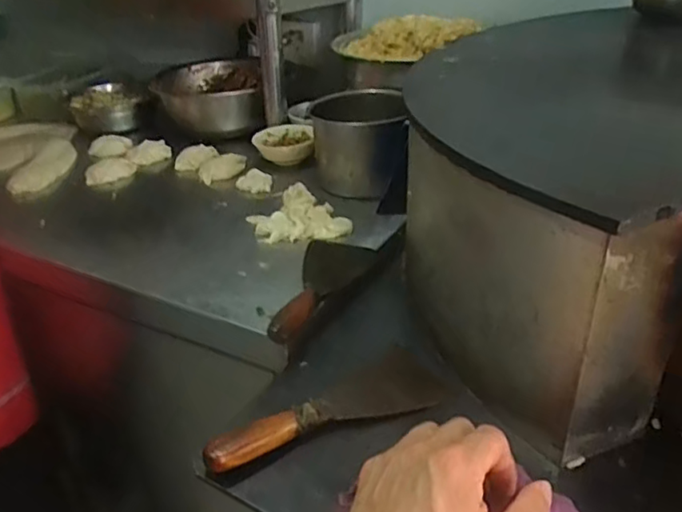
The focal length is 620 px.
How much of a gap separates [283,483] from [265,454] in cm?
2.7

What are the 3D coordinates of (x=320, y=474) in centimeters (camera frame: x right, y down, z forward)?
(-1.5, 15.8, 44.6)

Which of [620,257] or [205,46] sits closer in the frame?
[620,257]

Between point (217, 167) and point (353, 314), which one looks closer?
point (353, 314)

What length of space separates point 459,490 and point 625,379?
0.151 meters

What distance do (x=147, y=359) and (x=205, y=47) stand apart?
717 millimetres

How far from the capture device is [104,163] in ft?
2.950

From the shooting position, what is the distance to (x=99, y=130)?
1.060 meters

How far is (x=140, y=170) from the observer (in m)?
0.907

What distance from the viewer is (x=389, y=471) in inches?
14.85

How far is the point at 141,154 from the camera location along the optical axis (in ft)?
3.073

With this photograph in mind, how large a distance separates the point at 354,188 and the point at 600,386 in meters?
0.454

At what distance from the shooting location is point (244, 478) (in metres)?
0.437

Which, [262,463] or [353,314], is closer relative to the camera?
[262,463]

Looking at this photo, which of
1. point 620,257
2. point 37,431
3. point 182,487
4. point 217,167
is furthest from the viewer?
point 182,487

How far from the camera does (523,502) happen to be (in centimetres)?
36.8

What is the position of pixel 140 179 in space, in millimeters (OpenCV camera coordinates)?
(-296, -112, 893)

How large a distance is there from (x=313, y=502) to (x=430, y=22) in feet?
2.468

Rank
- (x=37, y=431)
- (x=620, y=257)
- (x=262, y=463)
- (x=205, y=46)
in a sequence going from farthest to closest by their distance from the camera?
(x=205, y=46) > (x=37, y=431) > (x=262, y=463) > (x=620, y=257)

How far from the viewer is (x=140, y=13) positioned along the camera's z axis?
1.247 meters

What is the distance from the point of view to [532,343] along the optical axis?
0.430m

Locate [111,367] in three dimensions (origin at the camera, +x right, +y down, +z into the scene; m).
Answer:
(-0.425, 0.206, 1.120)

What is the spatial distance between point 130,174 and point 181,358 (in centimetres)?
44.5
